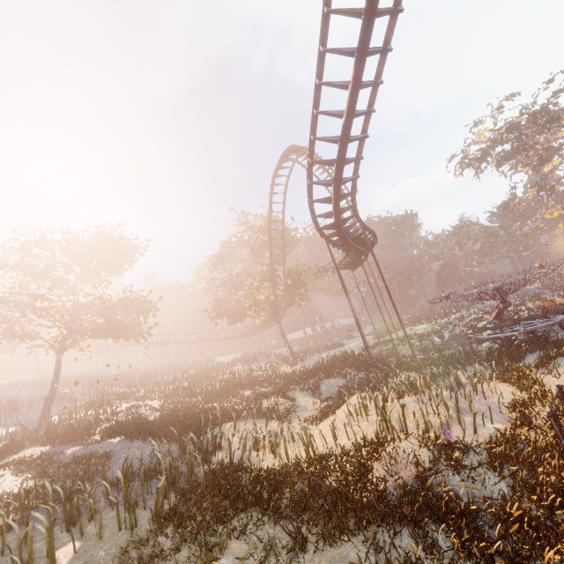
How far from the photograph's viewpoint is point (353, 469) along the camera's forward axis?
799 centimetres

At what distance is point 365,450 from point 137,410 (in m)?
21.3

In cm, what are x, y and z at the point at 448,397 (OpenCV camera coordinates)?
(712, 497, 1209)

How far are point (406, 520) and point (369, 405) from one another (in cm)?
839

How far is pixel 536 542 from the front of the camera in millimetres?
5066

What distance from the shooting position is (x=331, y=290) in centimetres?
7675

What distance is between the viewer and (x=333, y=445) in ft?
33.9

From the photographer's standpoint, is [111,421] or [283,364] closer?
[111,421]

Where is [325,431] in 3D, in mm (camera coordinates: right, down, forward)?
(1965, 6729, 12703)

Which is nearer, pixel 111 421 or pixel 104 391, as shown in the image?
pixel 111 421

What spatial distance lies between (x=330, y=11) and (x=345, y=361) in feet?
73.9

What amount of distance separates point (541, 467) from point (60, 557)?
38.9 feet

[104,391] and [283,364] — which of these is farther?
[283,364]

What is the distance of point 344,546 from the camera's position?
576 centimetres

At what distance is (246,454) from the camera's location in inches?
474

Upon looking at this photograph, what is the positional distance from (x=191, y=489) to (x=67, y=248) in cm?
1938

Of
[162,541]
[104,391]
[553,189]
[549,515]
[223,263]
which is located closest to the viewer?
[549,515]

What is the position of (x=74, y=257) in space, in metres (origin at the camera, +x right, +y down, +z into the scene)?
(-16.08, -1.88, 21.84)

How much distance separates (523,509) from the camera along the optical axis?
5691 mm

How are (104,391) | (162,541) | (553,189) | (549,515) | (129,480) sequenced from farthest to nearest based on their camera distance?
1. (553,189)
2. (104,391)
3. (129,480)
4. (162,541)
5. (549,515)

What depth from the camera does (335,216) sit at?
43.5 feet

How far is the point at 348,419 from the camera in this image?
12.6 m

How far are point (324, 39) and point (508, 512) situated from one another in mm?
13152
